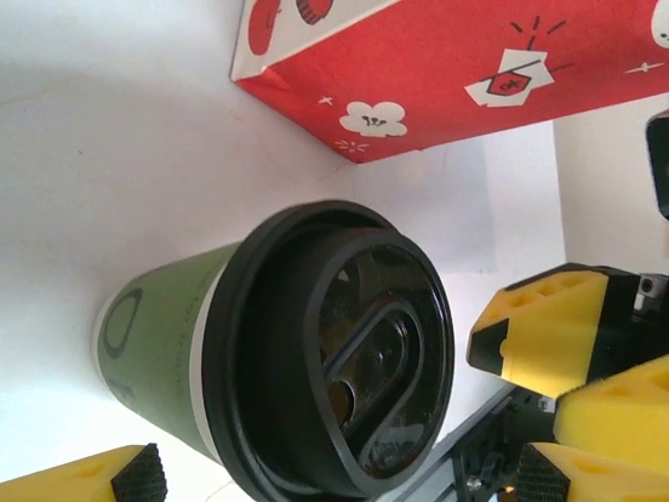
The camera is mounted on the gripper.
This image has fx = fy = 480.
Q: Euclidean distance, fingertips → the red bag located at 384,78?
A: 18.5 centimetres.
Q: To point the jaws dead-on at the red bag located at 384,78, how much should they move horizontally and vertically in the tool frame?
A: 2.2 centimetres to the right, 6.5 centimetres up.
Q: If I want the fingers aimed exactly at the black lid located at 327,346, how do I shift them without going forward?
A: 0.2 centimetres to the left, 0.9 centimetres up.
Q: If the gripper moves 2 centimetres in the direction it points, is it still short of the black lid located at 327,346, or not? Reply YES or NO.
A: YES.
